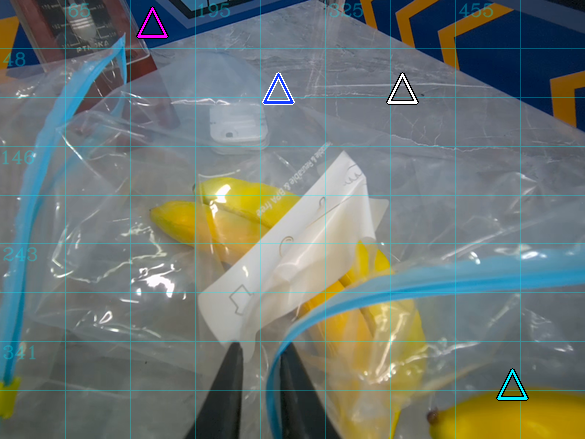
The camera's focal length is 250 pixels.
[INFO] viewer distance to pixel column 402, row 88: 0.327 meters
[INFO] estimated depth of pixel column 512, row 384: 0.168 meters
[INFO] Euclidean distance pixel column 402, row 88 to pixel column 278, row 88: 0.157 meters
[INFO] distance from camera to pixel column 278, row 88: 0.301 meters
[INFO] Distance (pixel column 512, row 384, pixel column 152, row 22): 0.530 meters
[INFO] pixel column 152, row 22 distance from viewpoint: 0.338 meters
